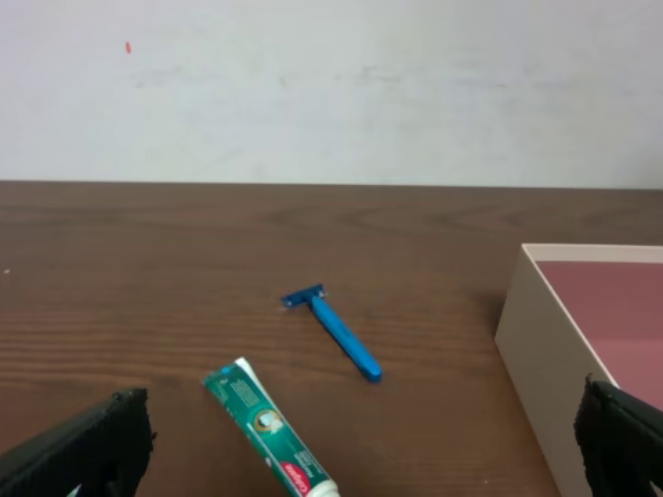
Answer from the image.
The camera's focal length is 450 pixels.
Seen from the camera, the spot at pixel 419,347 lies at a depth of 0.35 meters.
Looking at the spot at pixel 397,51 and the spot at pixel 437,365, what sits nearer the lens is the spot at pixel 437,365.
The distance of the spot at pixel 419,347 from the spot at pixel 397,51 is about 0.36 meters.
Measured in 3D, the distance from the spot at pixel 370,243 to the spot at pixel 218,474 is 0.29 meters.
